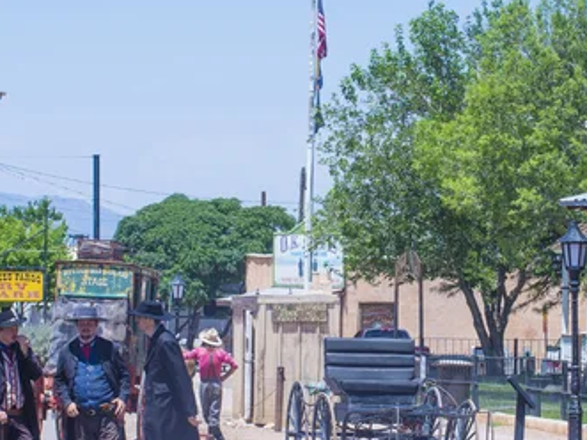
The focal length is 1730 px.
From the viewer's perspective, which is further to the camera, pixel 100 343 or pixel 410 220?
pixel 410 220

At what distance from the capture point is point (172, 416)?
14.4 metres

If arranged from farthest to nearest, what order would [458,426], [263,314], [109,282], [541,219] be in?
1. [541,219]
2. [109,282]
3. [263,314]
4. [458,426]

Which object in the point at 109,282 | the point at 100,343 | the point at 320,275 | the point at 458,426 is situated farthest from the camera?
the point at 320,275

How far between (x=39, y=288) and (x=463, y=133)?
103 ft

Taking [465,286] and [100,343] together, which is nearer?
[100,343]

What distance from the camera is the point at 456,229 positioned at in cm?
5429

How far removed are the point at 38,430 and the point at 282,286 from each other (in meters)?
59.9

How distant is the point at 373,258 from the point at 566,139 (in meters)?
9.37

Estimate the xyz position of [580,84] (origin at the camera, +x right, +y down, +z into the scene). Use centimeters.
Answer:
(812, -384, 4870)

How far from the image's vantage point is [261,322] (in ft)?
106

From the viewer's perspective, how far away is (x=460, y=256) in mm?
54641

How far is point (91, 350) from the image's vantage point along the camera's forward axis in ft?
47.9

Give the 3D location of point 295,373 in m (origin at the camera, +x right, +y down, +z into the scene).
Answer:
(0.03, 2.73, 30.73)

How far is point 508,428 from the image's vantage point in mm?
29839

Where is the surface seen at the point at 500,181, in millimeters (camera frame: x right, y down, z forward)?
(5859, -1079, 48695)

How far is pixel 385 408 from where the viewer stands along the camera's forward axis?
1777 cm

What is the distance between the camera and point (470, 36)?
56.6 metres

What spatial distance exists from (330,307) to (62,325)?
476 cm

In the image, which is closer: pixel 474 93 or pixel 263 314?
pixel 263 314

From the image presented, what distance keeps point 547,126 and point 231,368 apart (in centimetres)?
2443

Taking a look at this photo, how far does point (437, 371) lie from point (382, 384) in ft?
7.03

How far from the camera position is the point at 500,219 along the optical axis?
4877cm
